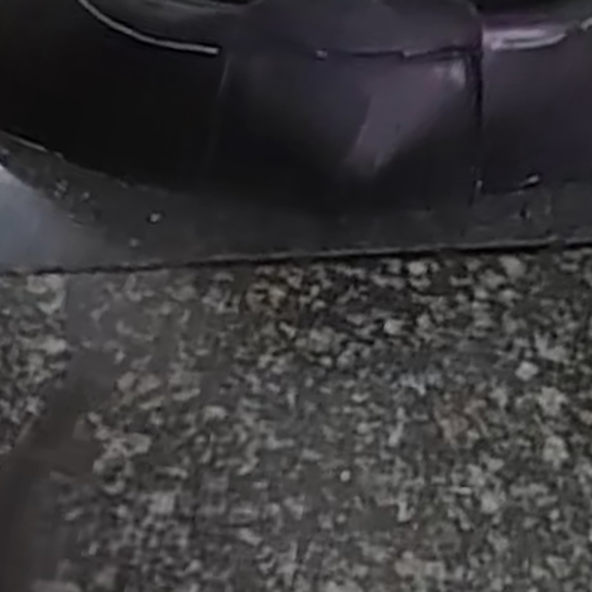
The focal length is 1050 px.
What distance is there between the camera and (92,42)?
0.31 meters

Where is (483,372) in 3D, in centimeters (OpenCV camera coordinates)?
(5.3, 2.1, 29.9)

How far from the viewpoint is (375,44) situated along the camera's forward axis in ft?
0.93

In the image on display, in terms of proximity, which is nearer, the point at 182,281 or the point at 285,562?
the point at 285,562

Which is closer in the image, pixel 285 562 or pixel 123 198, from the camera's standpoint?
pixel 285 562

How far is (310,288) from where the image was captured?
12.27 inches

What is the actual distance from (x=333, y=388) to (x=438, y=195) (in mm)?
76

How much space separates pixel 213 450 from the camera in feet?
0.92

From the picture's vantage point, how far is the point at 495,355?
11.84 inches

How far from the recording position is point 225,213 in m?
0.33

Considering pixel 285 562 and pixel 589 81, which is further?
pixel 589 81

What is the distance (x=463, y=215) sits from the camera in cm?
33.2

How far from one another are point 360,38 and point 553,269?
0.09 metres

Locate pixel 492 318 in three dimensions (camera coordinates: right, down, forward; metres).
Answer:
(0.057, 0.006, 0.308)

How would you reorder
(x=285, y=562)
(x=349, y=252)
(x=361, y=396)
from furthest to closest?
(x=349, y=252)
(x=361, y=396)
(x=285, y=562)

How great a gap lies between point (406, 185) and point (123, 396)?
10.8 centimetres

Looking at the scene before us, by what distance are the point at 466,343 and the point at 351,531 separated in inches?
2.60

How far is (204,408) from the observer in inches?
11.31

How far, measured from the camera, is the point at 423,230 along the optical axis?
1.075 ft

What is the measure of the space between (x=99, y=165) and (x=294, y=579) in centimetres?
14.8

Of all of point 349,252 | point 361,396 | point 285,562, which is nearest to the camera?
point 285,562

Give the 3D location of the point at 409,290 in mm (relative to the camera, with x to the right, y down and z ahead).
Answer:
(34, -2, 313)

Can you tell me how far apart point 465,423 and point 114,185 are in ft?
0.44
